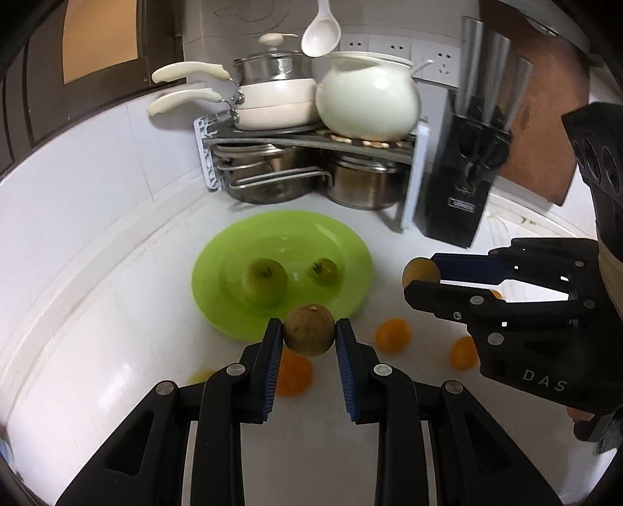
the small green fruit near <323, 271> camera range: 0.26 metres
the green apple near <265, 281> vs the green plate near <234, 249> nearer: the green apple
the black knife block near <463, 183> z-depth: 0.27 metres
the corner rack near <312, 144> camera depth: 0.31 metres
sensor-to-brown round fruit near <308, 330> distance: 0.11 metres
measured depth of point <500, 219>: 0.40 metres
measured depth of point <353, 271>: 0.28 metres
